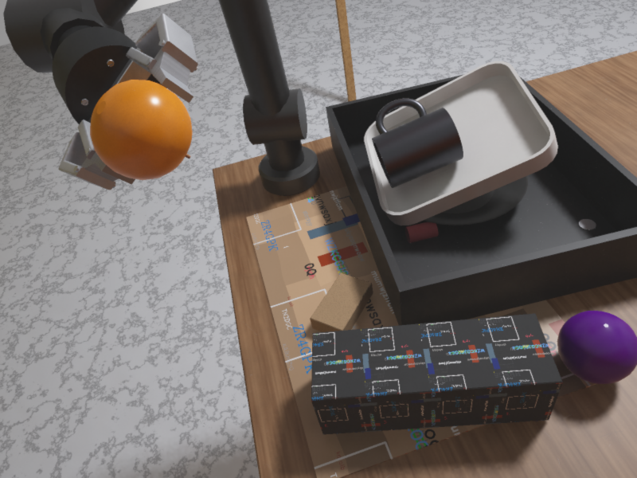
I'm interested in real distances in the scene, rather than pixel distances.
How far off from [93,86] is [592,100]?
775 millimetres

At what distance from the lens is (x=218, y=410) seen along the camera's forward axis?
4.552 feet

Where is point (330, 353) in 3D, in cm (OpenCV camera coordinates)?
(1.1, 10.6, 44.7)

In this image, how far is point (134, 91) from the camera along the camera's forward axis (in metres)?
0.286

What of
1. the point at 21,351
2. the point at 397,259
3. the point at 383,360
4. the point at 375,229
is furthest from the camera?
the point at 21,351

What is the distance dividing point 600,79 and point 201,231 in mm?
1525

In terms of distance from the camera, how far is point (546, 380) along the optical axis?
0.395m

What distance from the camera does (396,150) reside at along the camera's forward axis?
1.915 ft

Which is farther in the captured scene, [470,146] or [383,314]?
[470,146]

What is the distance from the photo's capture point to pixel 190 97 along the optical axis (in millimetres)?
318

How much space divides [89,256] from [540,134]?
1.862 metres

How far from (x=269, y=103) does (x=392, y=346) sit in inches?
14.76

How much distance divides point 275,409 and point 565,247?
1.108 ft

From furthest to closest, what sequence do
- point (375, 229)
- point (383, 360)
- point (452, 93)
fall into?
1. point (452, 93)
2. point (375, 229)
3. point (383, 360)

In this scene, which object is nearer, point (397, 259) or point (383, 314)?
point (383, 314)

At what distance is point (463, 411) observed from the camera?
0.428 meters

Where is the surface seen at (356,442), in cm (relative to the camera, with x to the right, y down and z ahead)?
(3.6, 19.2, 45.3)

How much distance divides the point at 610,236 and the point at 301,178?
410 millimetres

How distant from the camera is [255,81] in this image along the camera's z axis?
0.625 meters

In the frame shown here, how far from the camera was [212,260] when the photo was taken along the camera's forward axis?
6.052 feet

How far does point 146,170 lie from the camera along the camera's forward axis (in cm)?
29.8

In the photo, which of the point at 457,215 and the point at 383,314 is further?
the point at 457,215

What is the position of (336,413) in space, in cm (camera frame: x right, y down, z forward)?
(1.6, 15.7, 43.2)
